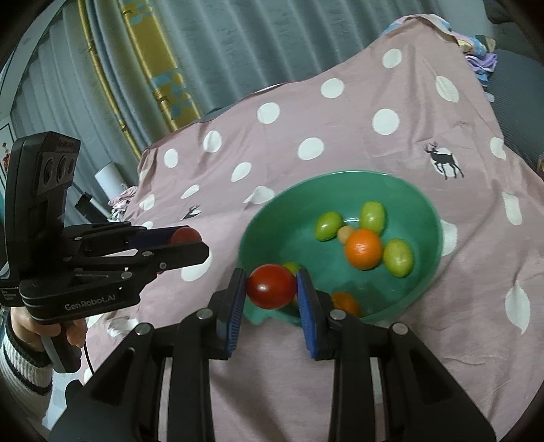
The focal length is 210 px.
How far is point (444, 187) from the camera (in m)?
0.266
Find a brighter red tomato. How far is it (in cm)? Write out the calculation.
Pixel: (271, 287)
Opposite edges: (271, 264), (271, 309)
Apparent size = 309 − 264 = 45 px
True size ≈ 2.5 cm
Depth = focal length × true size ÷ apparent size = 210 × 2.5 ÷ 45 = 11.7 cm
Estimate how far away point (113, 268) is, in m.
0.094
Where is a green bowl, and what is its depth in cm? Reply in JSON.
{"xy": [278, 235], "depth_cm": 27.5}
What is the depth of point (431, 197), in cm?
26.6
